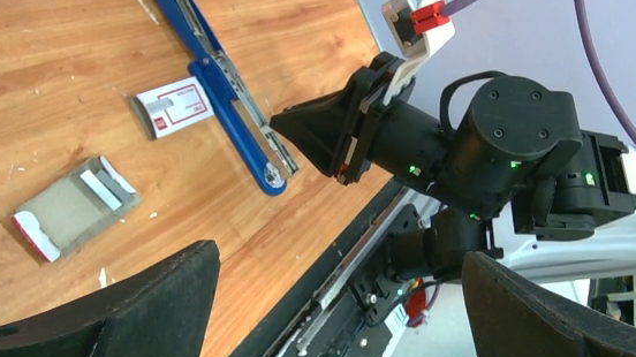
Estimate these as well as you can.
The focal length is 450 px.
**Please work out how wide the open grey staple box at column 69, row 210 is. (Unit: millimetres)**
45 mm

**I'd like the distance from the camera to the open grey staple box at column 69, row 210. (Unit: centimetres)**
31.5 cm

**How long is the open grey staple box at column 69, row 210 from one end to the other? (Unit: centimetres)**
7.5 cm

